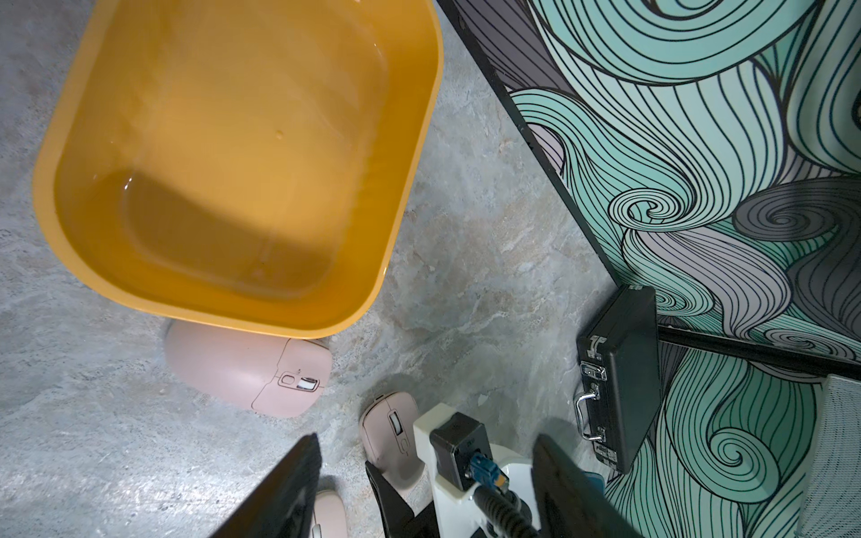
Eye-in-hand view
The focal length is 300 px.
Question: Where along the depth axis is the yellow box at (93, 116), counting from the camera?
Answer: Close to 133 millimetres.

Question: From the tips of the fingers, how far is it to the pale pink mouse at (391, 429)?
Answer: Distance is 216 millimetres.

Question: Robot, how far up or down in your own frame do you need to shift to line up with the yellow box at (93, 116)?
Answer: Go 87 millimetres up.

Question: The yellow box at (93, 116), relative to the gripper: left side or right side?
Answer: Pretty sure it's left.

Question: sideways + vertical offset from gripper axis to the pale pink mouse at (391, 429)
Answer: Shift 32 millimetres left and 166 millimetres down.

